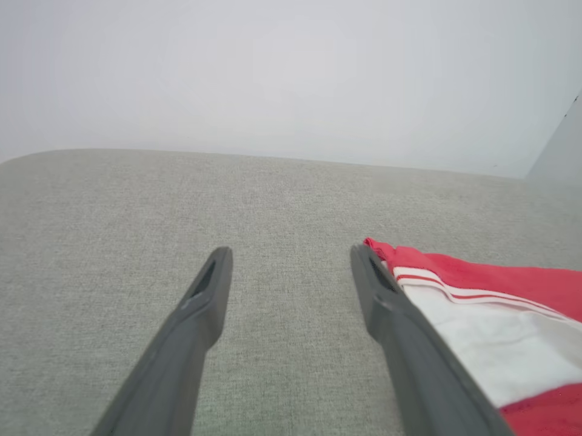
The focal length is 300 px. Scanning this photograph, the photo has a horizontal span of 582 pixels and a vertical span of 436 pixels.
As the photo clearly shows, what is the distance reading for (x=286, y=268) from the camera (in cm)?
24.9

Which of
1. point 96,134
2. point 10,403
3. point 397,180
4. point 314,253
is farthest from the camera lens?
point 96,134

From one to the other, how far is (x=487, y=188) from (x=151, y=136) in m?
0.595

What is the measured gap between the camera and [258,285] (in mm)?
232

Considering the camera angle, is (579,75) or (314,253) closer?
(314,253)

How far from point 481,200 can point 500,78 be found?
1.267 feet

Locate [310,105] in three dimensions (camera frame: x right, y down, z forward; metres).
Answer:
(0.038, -0.225, 0.583)

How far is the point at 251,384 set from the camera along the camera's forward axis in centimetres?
17.8

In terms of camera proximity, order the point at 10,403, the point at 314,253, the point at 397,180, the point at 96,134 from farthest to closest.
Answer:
the point at 96,134
the point at 397,180
the point at 314,253
the point at 10,403

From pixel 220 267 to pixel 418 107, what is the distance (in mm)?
644

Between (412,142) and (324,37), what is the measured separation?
0.979 feet

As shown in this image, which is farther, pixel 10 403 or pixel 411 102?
pixel 411 102

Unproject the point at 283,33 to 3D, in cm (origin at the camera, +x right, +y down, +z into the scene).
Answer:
(-1.4, -32.0, 50.1)

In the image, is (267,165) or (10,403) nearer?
(10,403)

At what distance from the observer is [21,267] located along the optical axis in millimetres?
231

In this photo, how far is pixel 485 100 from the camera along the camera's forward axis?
61.9 centimetres

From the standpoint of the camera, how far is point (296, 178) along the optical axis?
1.261ft

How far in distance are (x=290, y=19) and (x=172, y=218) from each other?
408 millimetres

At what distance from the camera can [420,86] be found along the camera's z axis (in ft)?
1.918

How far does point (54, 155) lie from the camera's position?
1.284ft

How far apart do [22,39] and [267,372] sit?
2.104 feet

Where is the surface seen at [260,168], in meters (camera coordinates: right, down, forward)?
(-0.042, -0.069, 0.406)

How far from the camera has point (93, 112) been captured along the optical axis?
0.544m
